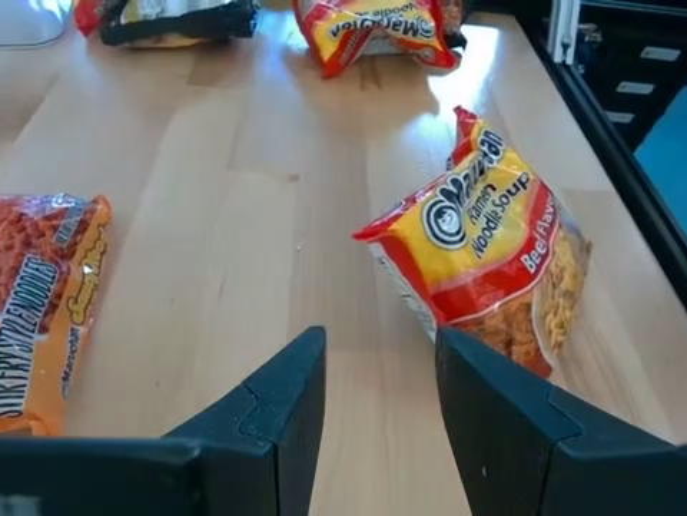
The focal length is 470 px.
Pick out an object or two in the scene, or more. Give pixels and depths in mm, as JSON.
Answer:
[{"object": "beef packet", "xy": [491, 235], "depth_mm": 218}]

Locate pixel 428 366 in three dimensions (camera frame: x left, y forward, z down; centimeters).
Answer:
(-4.2, 22.9, 5.3)

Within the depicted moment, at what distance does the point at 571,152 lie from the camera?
0.36 metres

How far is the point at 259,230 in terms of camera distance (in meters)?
0.28

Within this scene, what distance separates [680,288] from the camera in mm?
283

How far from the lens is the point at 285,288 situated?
24.9 centimetres

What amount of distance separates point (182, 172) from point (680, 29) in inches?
23.03

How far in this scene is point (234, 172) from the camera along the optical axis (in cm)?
30.5

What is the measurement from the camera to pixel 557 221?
24.6 centimetres

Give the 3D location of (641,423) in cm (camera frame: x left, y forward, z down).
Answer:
(-14.4, 22.3, 8.0)

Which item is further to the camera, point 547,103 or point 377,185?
point 547,103

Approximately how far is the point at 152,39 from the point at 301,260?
0.832ft

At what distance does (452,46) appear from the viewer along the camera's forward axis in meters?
0.42

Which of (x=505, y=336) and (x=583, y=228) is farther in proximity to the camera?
(x=583, y=228)

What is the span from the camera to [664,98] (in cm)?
59.2

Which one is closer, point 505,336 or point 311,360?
point 311,360

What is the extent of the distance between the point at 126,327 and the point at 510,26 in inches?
19.73

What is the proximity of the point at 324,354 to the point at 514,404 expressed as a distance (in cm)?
3.7
